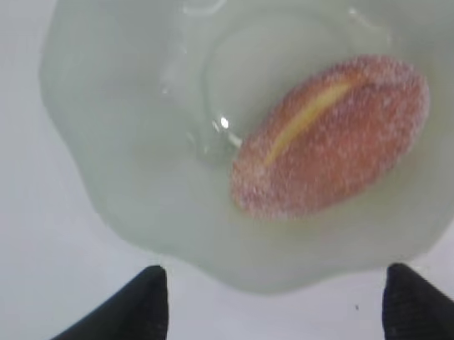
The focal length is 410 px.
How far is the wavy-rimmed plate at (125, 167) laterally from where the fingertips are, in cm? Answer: 8.6 cm left
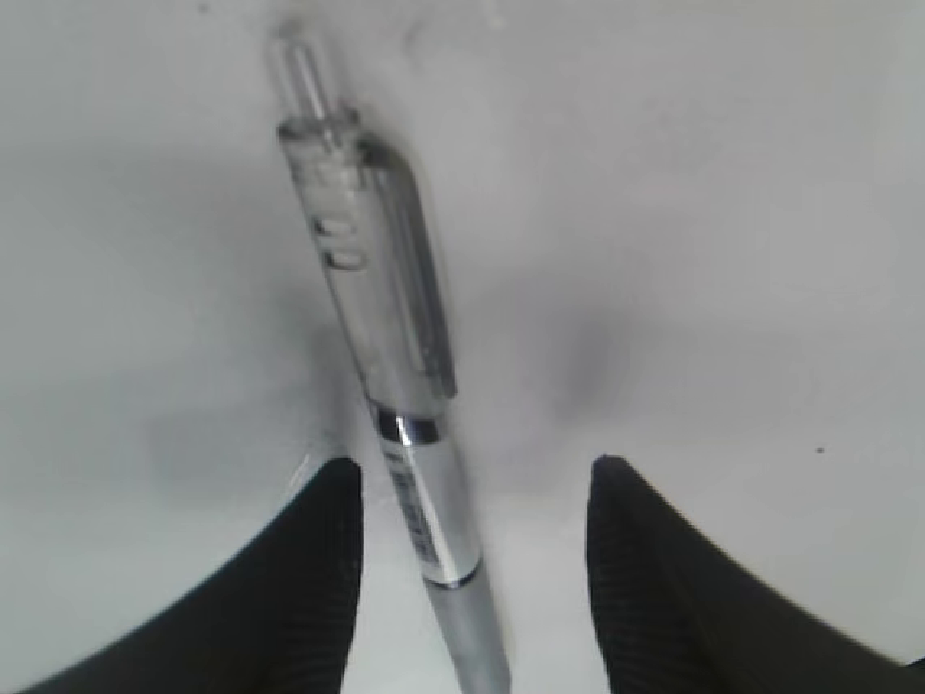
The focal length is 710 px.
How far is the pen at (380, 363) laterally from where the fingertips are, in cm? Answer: 1.4 cm left
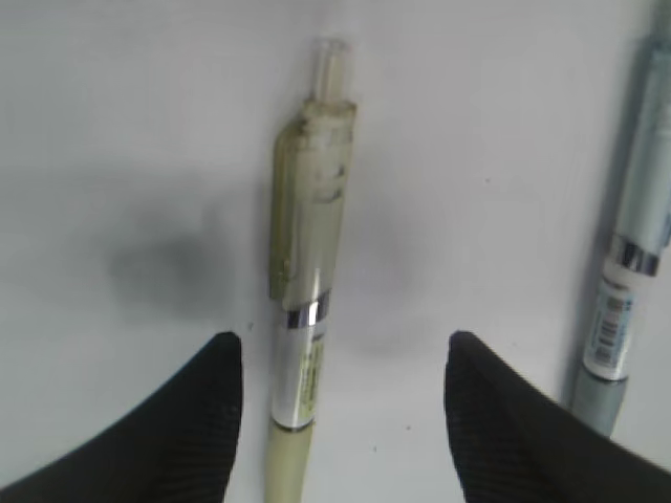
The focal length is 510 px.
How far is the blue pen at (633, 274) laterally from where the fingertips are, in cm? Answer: 6.8 cm right
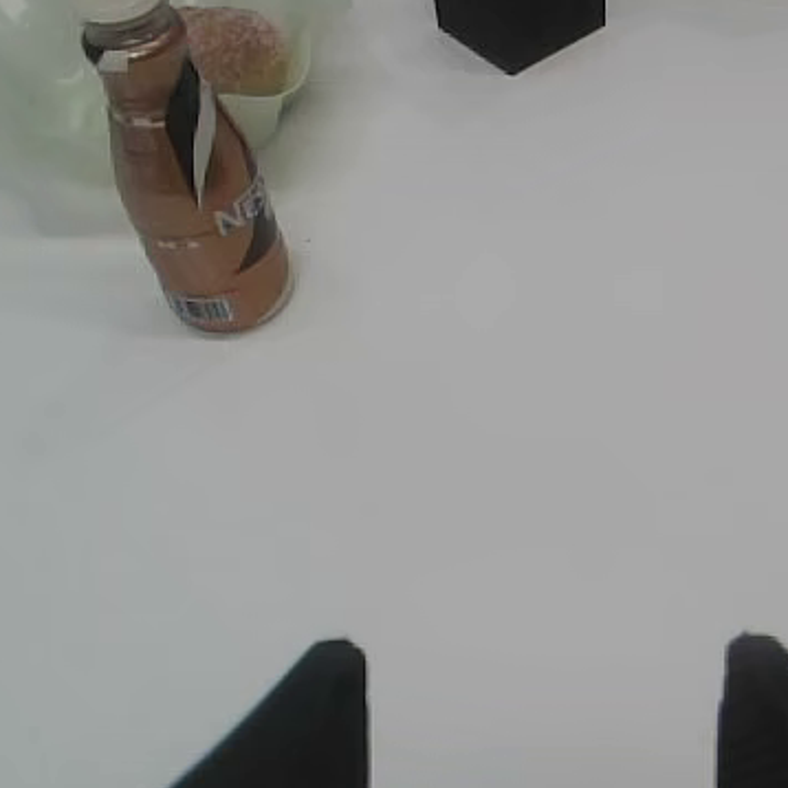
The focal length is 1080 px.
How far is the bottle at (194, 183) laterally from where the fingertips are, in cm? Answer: 13.3 cm left
